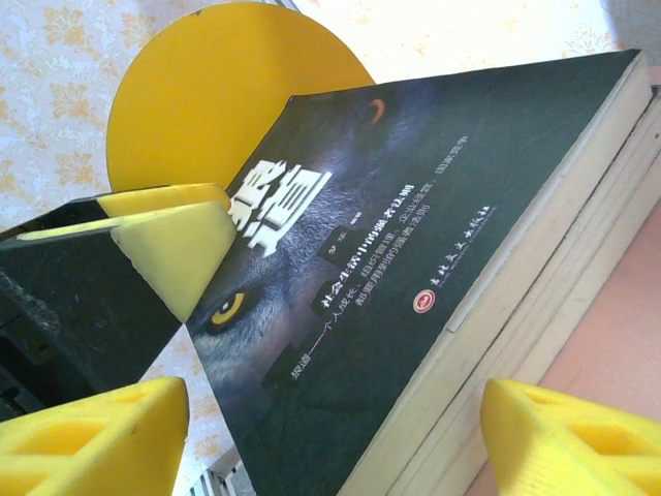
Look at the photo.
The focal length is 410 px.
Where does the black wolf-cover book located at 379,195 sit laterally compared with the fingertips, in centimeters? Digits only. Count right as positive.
1.5
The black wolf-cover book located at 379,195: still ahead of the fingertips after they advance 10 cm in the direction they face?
No.
